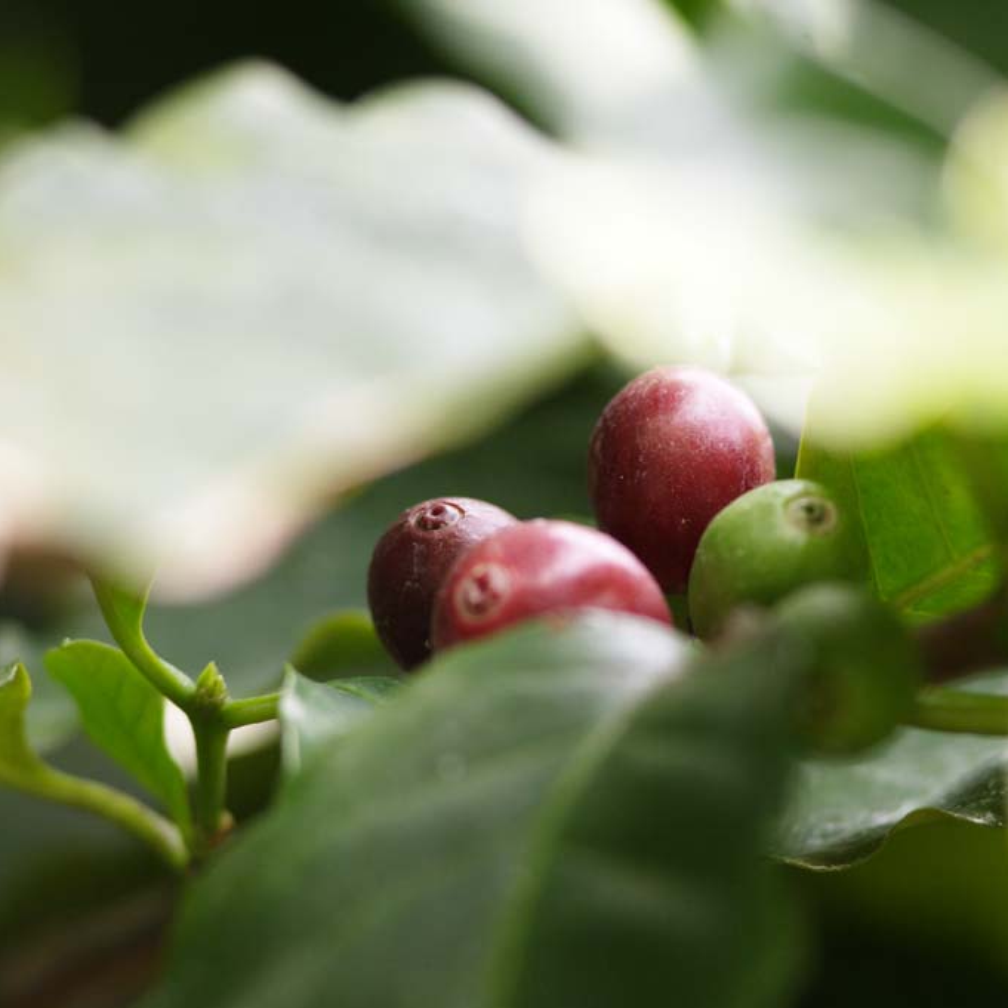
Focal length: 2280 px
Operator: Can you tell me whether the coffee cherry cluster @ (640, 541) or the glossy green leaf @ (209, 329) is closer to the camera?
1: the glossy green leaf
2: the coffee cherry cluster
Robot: 1: the glossy green leaf
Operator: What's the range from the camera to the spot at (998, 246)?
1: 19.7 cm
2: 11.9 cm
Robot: 2: 11.9 cm
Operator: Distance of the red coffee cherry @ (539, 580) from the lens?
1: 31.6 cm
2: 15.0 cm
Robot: 2: 15.0 cm
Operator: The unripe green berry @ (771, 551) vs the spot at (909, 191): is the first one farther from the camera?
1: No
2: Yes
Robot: 2: Yes
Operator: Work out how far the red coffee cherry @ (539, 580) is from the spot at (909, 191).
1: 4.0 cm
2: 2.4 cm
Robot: 1: 4.0 cm
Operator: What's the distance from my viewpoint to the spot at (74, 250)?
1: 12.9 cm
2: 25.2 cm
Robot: 1: 12.9 cm
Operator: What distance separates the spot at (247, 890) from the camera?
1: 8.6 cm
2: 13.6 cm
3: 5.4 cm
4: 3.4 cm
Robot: 2: 13.6 cm
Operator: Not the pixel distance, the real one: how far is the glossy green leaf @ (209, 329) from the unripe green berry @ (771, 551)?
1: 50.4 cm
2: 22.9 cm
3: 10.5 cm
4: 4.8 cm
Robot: 4: 4.8 cm
